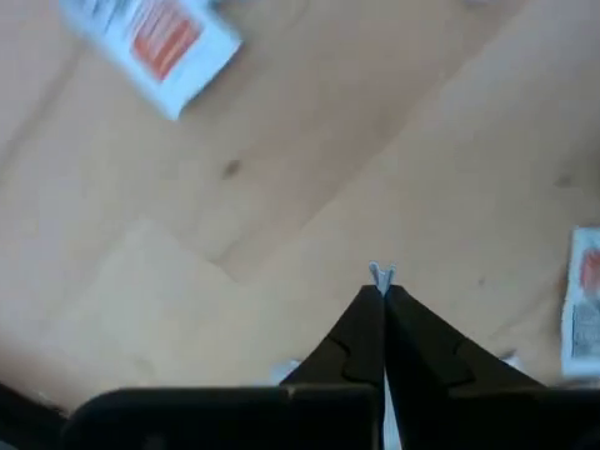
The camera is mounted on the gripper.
| depth at the point at 295,233 | 0.149 metres. |
| the point at 553,236 camera depth | 0.141 metres. |
| estimated depth of the point at 76,384 | 0.186 metres. |
